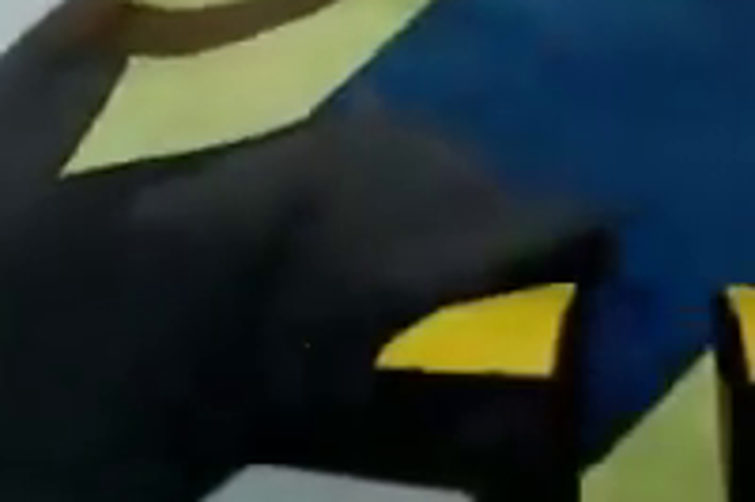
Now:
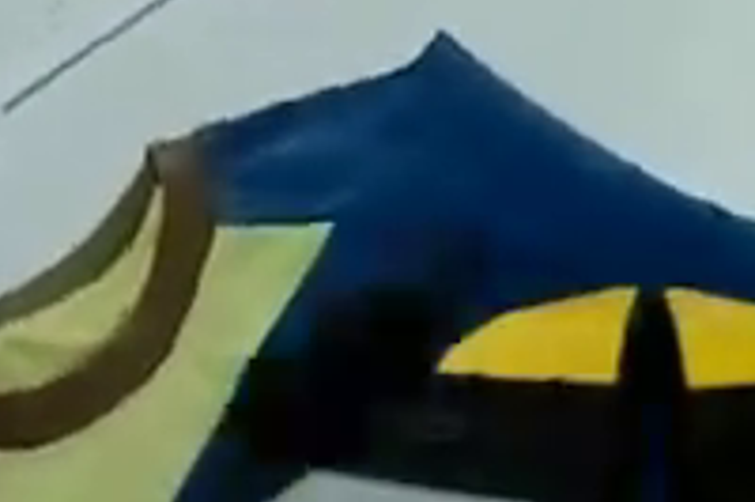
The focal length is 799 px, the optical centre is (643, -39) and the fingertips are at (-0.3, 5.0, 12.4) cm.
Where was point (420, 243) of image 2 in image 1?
out of view
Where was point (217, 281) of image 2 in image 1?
out of view
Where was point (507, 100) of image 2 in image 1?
out of view
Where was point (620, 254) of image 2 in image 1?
out of view
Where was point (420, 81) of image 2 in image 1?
out of view
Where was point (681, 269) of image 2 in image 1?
out of view
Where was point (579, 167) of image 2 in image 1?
out of view
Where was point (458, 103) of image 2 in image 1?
out of view
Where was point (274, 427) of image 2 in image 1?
[438, 51]
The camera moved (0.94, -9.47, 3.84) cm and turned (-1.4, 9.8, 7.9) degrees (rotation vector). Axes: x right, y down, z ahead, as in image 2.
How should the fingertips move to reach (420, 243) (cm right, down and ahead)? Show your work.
In image 1: out of view, so can't triangulate
Depth by eye ≈ 21.6 cm
Right of the camera ≈ -6.5 cm
Down from the camera ≈ 8.2 cm
From the fingertips = (right, down, depth) − fingertips = (-6.5, 8.2, 21.6) − (-0.3, 5.0, 12.4) = (-6.2, 3.2, 9.2) cm
Between the fingers? no
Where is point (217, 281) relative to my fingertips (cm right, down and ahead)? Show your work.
In image 1: out of view, so can't triangulate
Depth by eye ≈ 20.0 cm
Right of the camera ≈ -12.7 cm
Down from the camera ≈ 9.6 cm
From the fingertips = (right, down, depth) − fingertips = (-12.7, 9.6, 20.0) − (-0.3, 5.0, 12.4) = (-12.4, 4.6, 7.6) cm
Between the fingers? no
